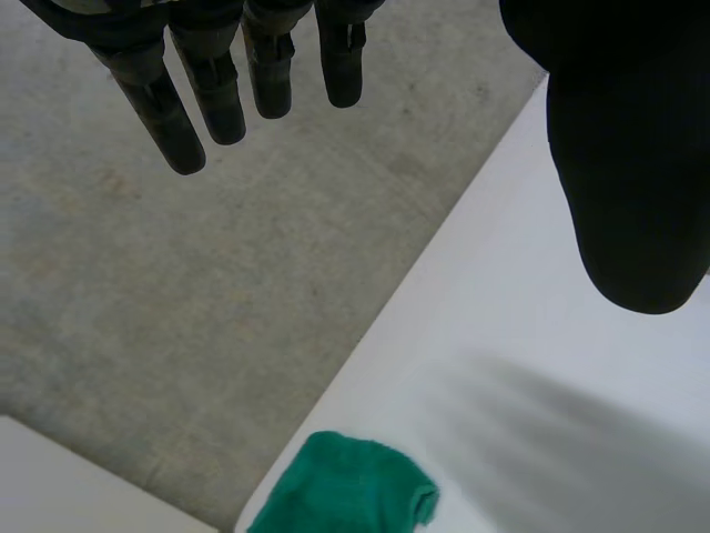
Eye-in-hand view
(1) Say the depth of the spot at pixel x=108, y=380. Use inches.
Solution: Maybe 23.0 inches.
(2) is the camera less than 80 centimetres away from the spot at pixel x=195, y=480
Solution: yep
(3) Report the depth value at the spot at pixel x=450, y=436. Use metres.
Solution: I'd say 0.335 metres.
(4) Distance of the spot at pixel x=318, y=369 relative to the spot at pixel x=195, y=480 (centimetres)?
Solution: My estimate is 23.3 centimetres.
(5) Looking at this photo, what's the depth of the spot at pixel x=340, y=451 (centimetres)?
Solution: The depth is 44.3 centimetres.
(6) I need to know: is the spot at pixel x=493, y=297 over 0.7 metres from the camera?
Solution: nope
